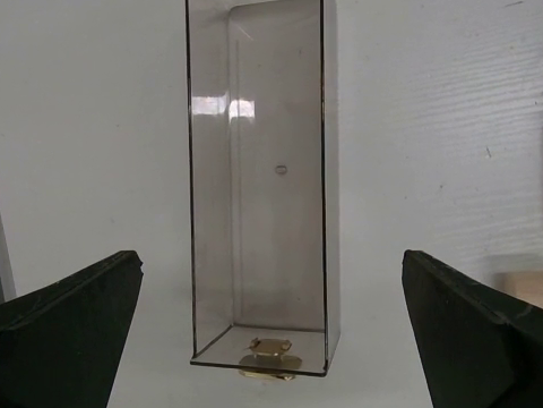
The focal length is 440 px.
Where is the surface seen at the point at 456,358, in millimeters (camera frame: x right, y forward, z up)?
(44, 102, -36)

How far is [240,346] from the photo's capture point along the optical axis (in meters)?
0.275

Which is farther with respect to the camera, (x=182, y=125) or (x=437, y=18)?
(x=182, y=125)

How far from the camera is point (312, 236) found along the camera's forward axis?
29.7cm

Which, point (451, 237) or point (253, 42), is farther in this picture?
point (253, 42)

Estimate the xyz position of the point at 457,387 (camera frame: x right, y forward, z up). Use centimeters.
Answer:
(4.4, 10.1, -4.3)

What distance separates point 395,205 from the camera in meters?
0.281

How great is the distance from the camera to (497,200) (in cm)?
26.4

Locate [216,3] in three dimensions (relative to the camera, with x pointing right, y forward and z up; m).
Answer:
(-0.036, 0.292, 0.131)

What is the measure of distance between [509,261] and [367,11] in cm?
17.9

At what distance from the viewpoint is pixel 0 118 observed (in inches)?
14.30

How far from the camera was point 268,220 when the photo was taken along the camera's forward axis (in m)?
0.305

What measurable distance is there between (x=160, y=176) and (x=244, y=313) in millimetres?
116

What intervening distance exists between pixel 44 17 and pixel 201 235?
0.225 meters

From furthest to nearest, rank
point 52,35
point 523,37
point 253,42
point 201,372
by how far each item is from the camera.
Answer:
1. point 52,35
2. point 201,372
3. point 253,42
4. point 523,37

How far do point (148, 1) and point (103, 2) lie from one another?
38 mm

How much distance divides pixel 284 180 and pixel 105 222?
0.144 metres

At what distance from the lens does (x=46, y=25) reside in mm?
347

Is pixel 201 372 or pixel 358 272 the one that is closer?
pixel 358 272

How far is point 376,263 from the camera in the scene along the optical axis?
0.286m

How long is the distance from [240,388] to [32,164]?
0.238 m

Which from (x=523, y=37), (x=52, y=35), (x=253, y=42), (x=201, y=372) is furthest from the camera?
(x=52, y=35)

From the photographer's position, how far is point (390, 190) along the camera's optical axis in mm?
281
